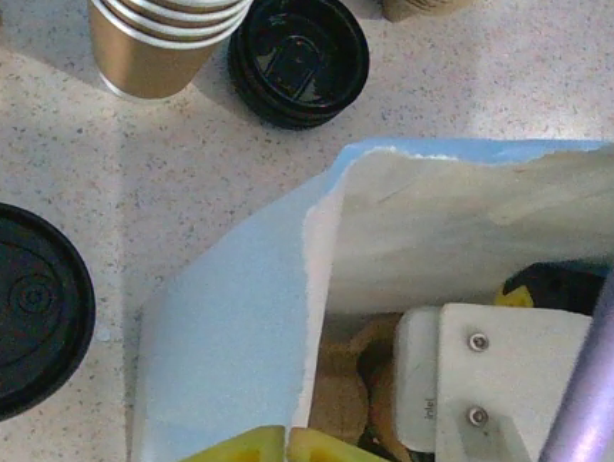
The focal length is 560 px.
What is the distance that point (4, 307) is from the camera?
20.3 centimetres

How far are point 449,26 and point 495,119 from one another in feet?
0.284

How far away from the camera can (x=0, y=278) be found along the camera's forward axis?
0.205 m

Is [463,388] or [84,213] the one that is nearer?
[463,388]

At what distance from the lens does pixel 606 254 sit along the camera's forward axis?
19.2cm

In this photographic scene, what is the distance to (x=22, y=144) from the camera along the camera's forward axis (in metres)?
0.317

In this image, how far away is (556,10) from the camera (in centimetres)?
53.6

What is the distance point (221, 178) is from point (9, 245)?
0.552ft

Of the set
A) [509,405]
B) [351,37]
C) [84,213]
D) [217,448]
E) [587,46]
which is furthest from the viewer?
[587,46]

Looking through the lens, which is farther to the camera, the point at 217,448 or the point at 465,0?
the point at 465,0

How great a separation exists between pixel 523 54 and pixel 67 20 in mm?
376

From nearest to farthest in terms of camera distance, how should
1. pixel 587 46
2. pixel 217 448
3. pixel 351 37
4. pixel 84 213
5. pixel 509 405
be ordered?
pixel 217 448 < pixel 509 405 < pixel 84 213 < pixel 351 37 < pixel 587 46

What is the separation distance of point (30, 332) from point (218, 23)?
0.539ft

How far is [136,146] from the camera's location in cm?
34.4

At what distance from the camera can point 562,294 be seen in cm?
19.8

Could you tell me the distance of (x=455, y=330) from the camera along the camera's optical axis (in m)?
0.162

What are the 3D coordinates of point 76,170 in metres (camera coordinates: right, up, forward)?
(-0.138, 0.036, 0.326)

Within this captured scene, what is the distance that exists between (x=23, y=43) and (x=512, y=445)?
0.340 m

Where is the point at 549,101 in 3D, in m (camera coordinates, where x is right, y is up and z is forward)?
(0.212, 0.113, 0.502)

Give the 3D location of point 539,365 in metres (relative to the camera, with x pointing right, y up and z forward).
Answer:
(0.065, -0.038, 0.156)

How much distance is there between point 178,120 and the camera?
360 mm

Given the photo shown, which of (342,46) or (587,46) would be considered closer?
(342,46)

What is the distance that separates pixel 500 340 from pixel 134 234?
23.5 centimetres
